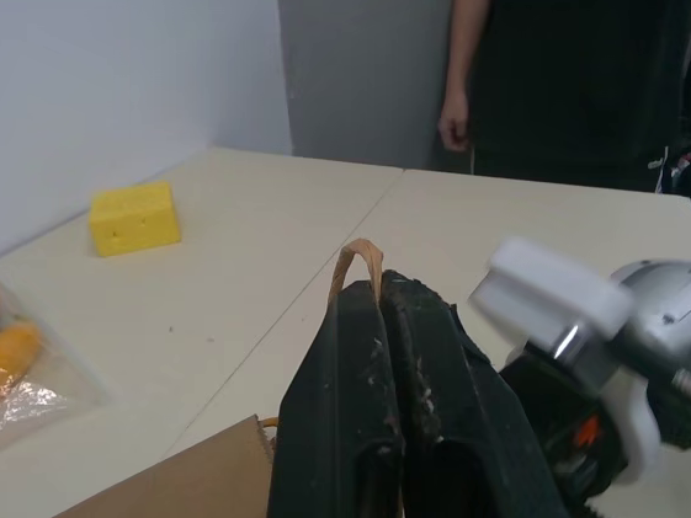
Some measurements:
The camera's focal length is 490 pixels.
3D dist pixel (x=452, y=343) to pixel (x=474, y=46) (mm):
1050
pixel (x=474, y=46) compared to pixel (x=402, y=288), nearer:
pixel (x=402, y=288)
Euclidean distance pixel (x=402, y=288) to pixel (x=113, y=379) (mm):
406
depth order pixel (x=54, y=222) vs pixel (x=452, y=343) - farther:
pixel (x=54, y=222)
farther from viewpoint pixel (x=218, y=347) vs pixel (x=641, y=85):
pixel (x=641, y=85)
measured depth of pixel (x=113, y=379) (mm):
416
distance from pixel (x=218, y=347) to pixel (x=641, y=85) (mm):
871
